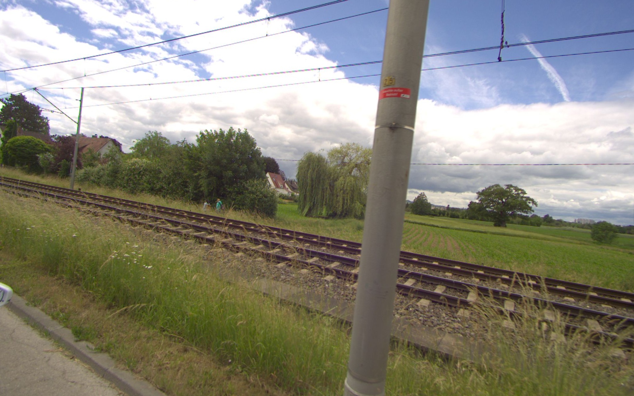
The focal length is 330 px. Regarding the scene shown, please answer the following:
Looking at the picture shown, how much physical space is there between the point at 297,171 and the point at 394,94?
5460 cm

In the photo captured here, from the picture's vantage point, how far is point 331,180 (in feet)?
179

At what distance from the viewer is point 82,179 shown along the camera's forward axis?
41.0 metres

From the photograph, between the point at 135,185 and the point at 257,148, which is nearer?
the point at 257,148

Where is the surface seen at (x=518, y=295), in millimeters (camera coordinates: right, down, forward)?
(4402, 1868, 7169)

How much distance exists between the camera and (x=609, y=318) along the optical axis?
19.2ft

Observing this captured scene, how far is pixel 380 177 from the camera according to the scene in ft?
5.67

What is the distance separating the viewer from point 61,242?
475cm

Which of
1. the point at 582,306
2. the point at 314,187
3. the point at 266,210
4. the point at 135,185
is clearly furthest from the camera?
the point at 314,187

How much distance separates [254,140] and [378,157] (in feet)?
92.1

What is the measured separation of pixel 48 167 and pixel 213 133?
33168mm

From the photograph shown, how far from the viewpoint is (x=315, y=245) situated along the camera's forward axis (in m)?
11.1

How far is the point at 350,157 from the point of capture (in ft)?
196

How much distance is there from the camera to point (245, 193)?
89.1ft

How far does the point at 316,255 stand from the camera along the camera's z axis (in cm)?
904

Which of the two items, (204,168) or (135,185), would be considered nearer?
(204,168)

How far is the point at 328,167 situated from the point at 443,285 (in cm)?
4820

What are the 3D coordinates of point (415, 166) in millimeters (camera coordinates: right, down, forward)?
(516, -208, 1725)

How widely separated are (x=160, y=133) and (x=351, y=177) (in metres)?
40.9

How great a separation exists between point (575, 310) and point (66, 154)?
5702 cm

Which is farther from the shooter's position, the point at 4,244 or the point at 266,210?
the point at 266,210

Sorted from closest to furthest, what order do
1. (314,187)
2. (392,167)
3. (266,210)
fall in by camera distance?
(392,167) < (266,210) < (314,187)

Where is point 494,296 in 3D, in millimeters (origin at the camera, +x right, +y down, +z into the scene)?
(3664, 1791, 6793)
